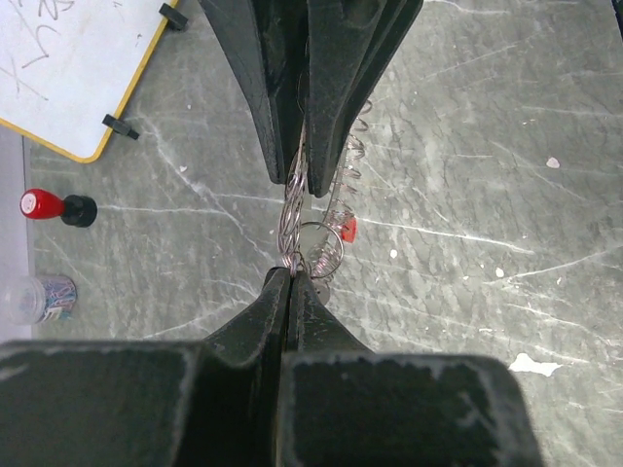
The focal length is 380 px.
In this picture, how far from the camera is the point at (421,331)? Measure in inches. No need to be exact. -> Around 14 in.
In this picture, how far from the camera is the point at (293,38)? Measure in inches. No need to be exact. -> Around 5 in.
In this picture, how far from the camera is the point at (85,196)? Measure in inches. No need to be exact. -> Around 20 in.
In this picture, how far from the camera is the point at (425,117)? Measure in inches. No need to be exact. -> Around 15 in.
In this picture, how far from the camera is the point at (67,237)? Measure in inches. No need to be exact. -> Around 20 in.
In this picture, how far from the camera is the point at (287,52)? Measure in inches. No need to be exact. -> Around 4 in.
